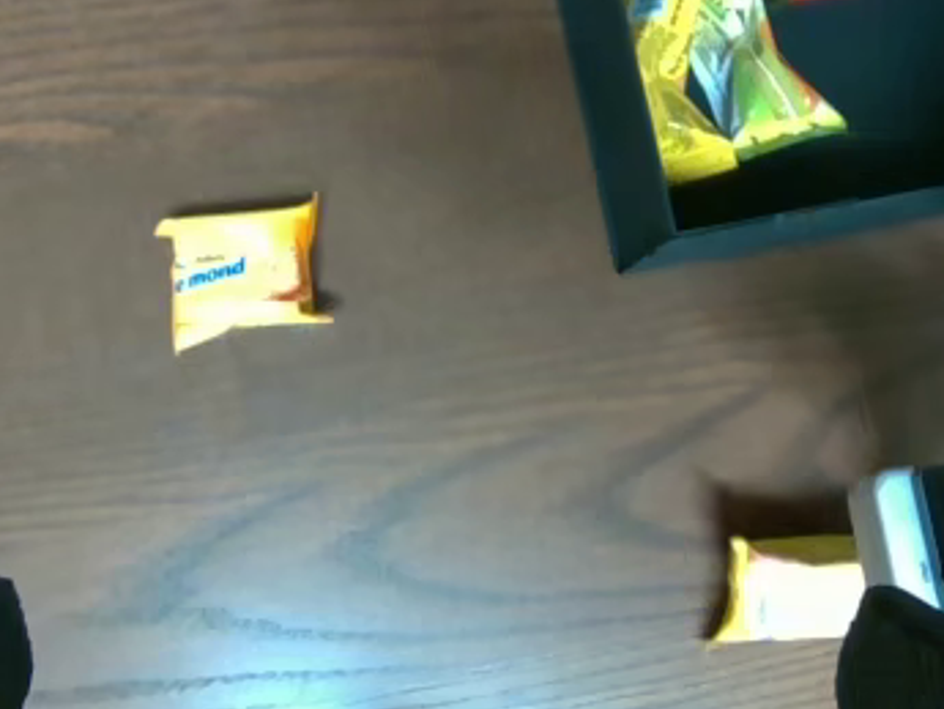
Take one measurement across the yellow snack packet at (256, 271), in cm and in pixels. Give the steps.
Actual size: about 6.1 cm
Opposite edges: (172, 285), (308, 264)
Size in pixels = sqrt((308 - 172)^2 + (285 - 264)^2) = 138 px
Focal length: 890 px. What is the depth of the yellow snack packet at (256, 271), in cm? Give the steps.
Depth = focal length * actual size / size in pixels = 890 * 6.1 / 138 = 39.3 cm
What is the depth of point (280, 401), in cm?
41.0
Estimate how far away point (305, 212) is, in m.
0.400
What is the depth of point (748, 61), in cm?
39.5
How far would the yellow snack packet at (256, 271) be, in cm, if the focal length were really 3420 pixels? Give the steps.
Depth = focal length * actual size / size in pixels = 3420 * 6.1 / 138 = 151.2 cm
